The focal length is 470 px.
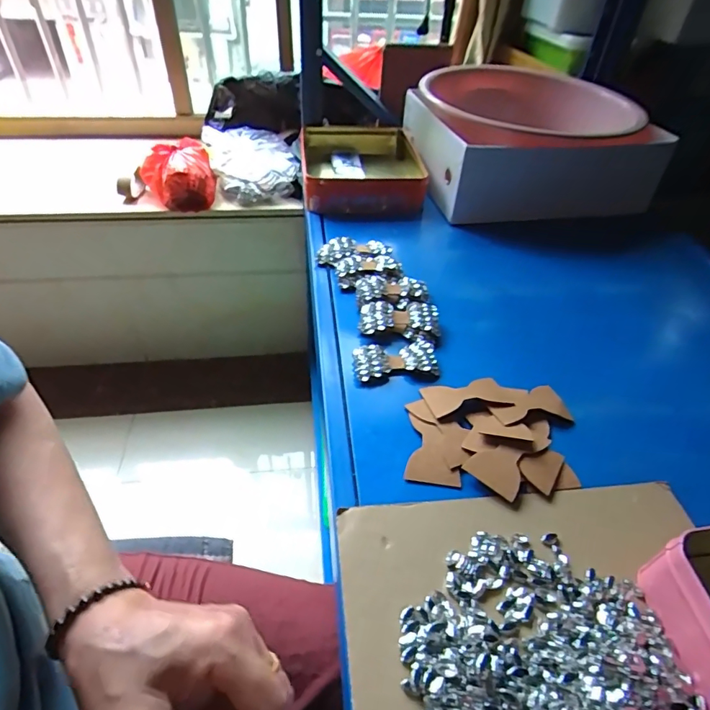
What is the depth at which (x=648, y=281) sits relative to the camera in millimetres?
655

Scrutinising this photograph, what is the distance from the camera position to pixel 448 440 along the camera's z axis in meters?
0.43

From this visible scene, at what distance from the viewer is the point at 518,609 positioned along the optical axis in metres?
0.33

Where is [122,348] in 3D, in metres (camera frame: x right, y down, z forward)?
(-0.692, -0.018, 1.396)

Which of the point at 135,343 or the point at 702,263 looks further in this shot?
the point at 135,343

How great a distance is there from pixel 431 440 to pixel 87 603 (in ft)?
0.95

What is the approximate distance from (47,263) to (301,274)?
67.8 cm

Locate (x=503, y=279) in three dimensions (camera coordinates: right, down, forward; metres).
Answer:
(0.207, -0.105, 0.653)

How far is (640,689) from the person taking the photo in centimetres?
28.7

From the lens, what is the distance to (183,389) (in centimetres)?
135.7

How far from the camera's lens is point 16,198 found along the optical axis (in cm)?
147.5

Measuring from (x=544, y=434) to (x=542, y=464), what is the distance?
0.04 m

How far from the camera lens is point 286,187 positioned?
3.821 feet

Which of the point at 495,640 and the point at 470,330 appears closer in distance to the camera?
the point at 495,640

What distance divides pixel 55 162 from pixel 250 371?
0.89 metres

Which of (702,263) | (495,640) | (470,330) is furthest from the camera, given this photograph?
(702,263)

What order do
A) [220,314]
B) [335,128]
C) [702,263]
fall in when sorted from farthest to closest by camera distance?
[220,314]
[335,128]
[702,263]

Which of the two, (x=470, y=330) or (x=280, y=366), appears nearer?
(x=470, y=330)

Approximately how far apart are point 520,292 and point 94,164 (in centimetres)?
139.7

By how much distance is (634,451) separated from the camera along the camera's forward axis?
461mm

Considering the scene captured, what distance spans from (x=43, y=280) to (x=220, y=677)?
1352 mm

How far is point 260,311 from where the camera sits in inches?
55.41

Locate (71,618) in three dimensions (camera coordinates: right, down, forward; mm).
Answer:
(-140, 130, 232)
